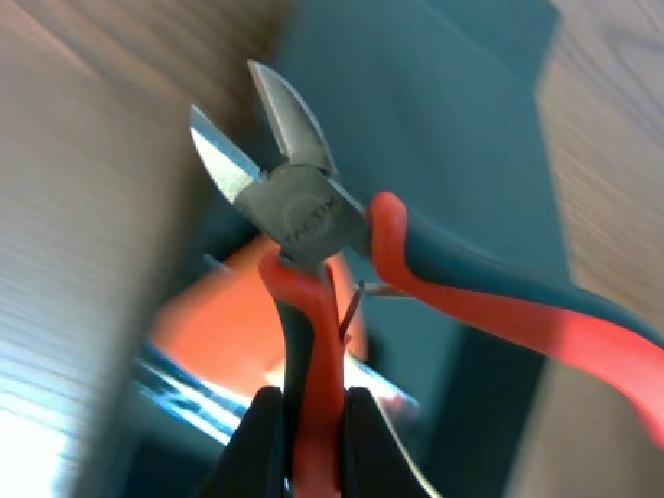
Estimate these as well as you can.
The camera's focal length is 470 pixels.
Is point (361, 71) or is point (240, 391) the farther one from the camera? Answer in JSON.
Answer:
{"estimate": "point (361, 71)"}
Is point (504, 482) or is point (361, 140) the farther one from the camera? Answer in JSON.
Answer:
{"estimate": "point (361, 140)"}
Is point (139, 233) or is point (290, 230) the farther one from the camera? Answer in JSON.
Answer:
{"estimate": "point (139, 233)"}
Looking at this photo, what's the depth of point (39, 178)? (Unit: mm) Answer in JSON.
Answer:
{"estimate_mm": 212}
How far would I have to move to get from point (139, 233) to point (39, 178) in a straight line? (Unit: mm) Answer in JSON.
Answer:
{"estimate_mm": 50}
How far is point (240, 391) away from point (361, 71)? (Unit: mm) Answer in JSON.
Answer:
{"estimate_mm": 200}
